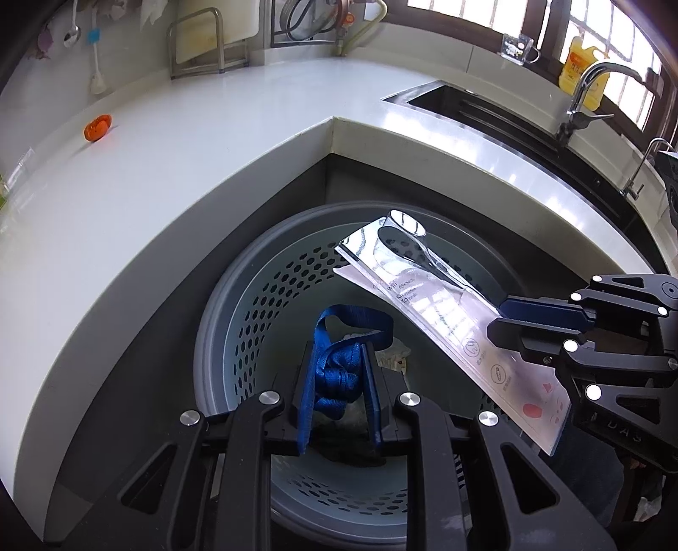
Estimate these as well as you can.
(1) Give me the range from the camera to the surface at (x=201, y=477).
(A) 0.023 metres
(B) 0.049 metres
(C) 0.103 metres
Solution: (B) 0.049 metres
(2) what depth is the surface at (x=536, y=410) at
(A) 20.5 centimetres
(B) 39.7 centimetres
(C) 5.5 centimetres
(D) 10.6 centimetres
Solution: (D) 10.6 centimetres
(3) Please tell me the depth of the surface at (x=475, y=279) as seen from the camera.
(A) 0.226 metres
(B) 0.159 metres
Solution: (A) 0.226 metres
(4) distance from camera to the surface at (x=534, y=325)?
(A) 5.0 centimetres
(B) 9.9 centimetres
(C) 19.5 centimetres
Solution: (B) 9.9 centimetres
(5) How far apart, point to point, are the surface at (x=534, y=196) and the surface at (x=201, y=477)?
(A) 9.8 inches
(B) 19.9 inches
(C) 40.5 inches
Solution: (A) 9.8 inches
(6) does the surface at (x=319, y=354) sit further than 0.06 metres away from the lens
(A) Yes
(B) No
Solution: (A) Yes
